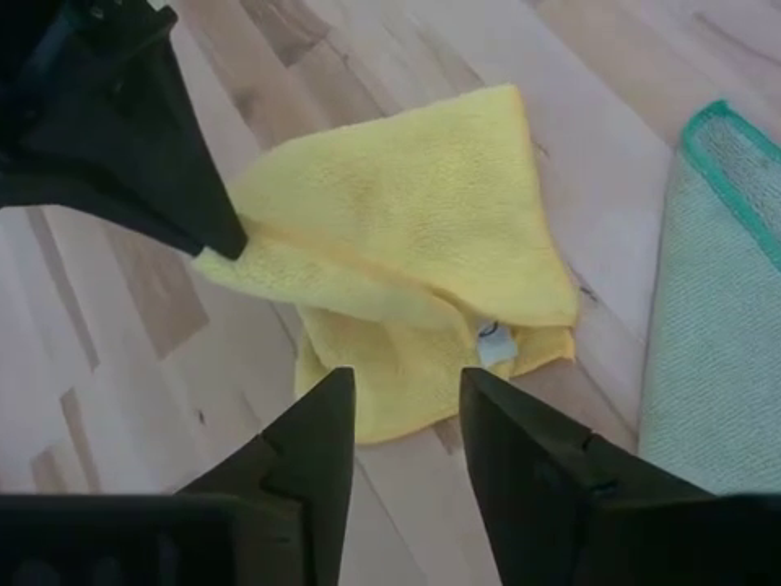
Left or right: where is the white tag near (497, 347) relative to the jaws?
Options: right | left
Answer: right
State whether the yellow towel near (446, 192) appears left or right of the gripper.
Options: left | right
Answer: right
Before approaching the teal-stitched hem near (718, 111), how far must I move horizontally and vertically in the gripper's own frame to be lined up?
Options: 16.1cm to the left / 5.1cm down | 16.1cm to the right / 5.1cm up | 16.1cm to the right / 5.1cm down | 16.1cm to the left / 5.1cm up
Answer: 16.1cm to the right / 5.1cm up
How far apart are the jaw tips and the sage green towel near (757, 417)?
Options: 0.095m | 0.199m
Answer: 0.199m
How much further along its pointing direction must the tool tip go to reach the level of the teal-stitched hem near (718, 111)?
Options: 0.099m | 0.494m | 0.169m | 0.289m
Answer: 0.169m
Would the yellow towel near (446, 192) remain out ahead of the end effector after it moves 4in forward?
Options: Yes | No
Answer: Yes
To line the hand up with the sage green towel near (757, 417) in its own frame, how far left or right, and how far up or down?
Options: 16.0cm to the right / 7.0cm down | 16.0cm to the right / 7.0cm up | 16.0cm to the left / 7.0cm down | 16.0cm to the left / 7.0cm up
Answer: 16.0cm to the right / 7.0cm down
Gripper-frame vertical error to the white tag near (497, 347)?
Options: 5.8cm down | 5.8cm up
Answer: 5.8cm down
